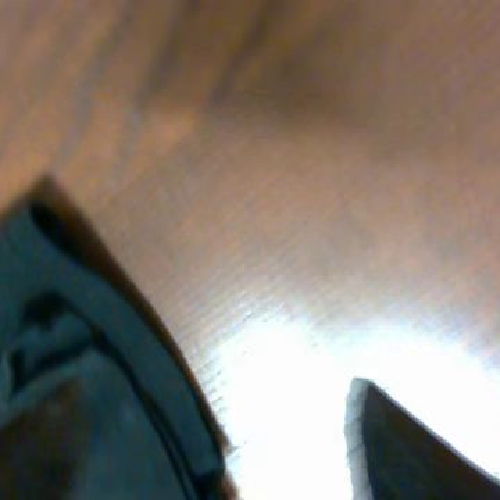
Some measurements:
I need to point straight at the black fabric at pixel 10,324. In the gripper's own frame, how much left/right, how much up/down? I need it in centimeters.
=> Aligning the claw with the black fabric at pixel 10,324 in the end effector's frame takes 9.3 cm left and 4.3 cm down.
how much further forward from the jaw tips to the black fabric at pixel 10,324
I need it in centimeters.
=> That'd be 9.6 cm.
